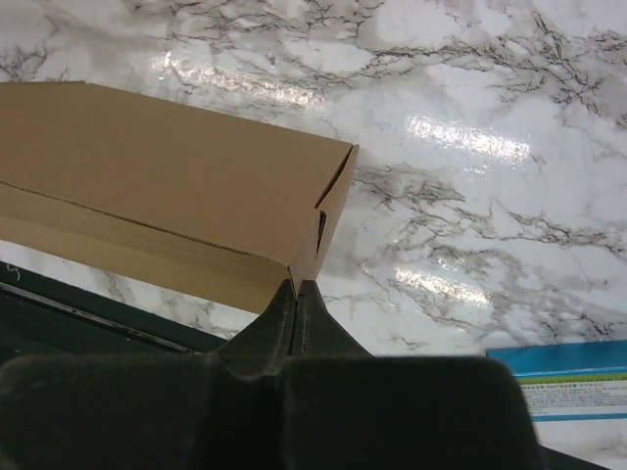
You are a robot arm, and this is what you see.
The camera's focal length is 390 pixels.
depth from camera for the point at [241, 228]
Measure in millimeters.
180

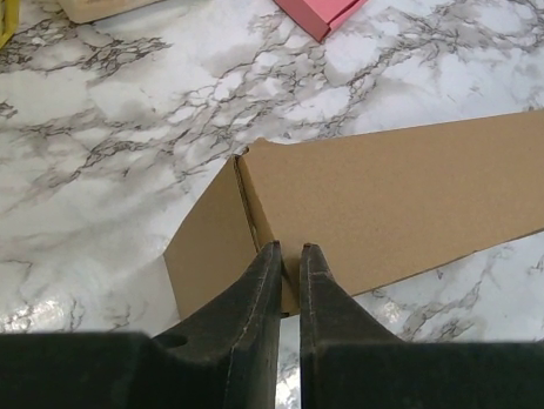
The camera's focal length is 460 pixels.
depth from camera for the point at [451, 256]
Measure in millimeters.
173

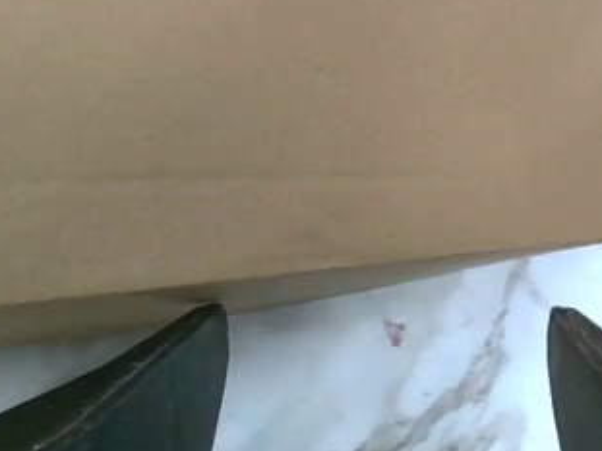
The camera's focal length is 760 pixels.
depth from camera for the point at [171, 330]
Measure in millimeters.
134

